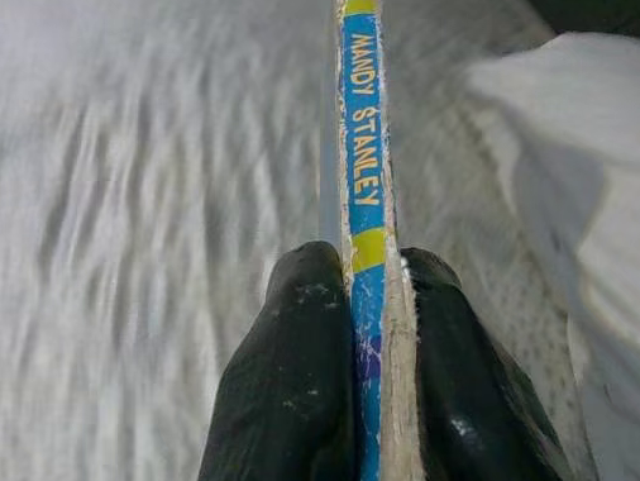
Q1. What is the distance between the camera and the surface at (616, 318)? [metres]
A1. approx. 0.422 meters

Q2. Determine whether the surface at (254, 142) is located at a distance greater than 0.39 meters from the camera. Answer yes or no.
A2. yes

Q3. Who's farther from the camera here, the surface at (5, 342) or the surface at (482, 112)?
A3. the surface at (482, 112)

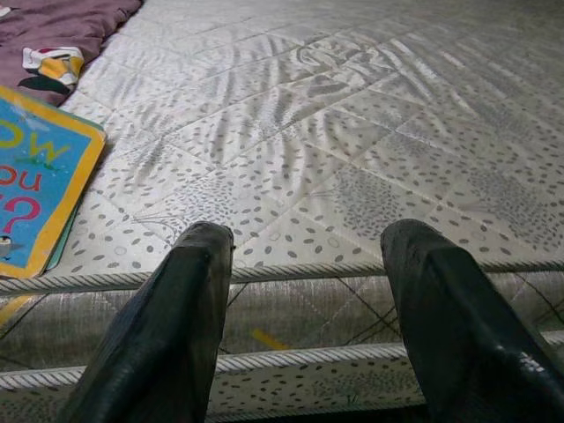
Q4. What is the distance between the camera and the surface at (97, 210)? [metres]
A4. approx. 0.318 meters

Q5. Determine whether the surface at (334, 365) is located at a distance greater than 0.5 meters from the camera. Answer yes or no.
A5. no

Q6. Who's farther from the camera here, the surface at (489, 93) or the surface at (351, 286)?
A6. the surface at (489, 93)

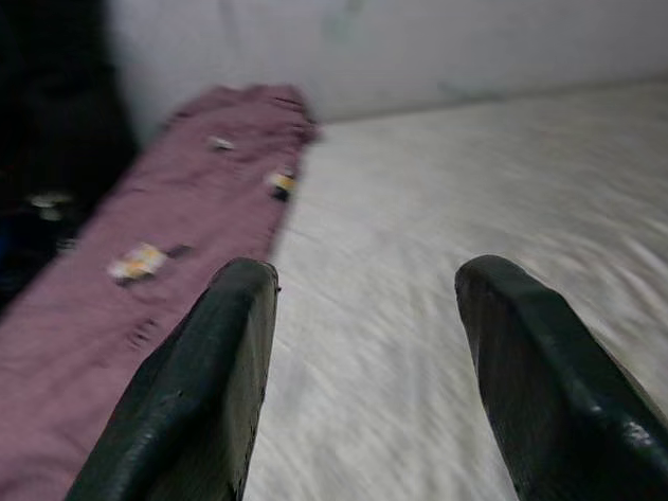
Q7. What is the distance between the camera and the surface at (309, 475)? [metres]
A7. approx. 0.405 meters

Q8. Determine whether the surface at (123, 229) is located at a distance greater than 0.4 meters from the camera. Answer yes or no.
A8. yes

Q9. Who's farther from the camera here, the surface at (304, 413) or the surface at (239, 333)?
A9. the surface at (304, 413)

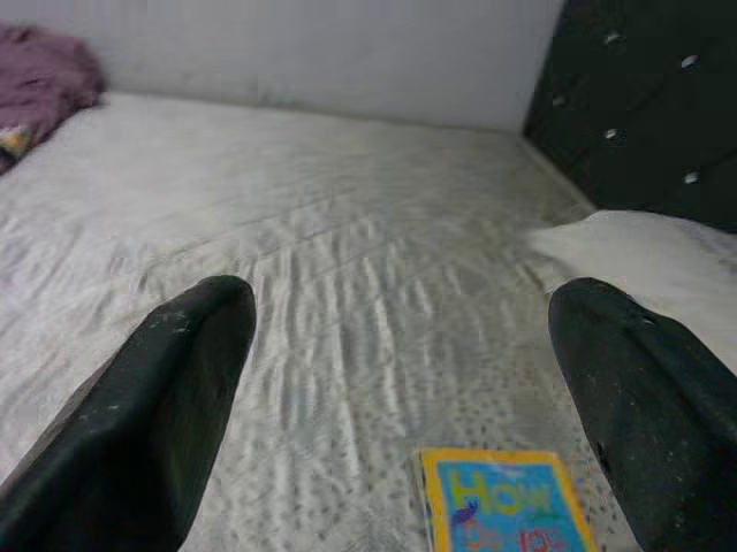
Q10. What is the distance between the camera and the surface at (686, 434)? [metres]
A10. approx. 0.062 meters

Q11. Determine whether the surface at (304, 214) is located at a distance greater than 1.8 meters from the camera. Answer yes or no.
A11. no

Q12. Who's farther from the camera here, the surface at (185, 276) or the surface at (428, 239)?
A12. the surface at (428, 239)

